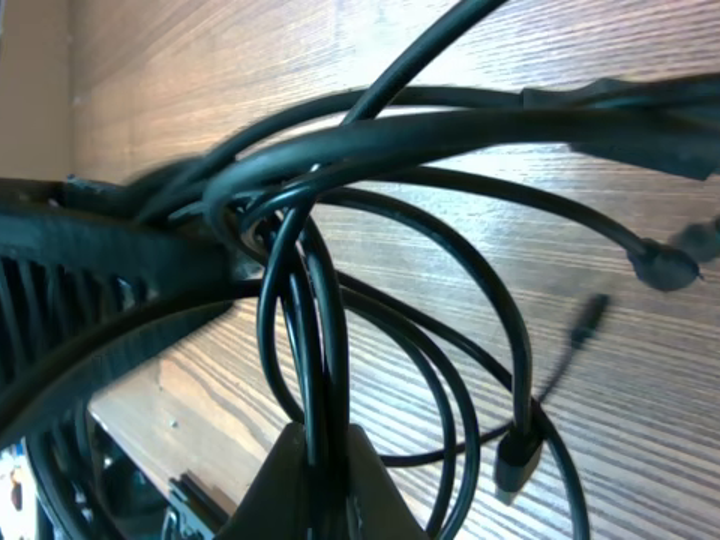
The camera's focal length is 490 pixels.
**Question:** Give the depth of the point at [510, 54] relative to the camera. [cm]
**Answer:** Maybe 23.7 centimeters.

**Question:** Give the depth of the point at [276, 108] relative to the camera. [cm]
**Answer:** Maybe 36.8 centimeters.

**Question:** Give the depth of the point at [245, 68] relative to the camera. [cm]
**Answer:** Maybe 39.4 centimeters.

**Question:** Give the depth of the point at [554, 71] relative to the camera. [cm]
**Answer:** Maybe 22.4 centimeters.

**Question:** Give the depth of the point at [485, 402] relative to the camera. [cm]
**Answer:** Maybe 26.0 centimeters.

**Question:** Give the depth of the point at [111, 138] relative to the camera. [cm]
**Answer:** Maybe 62.2 centimeters.

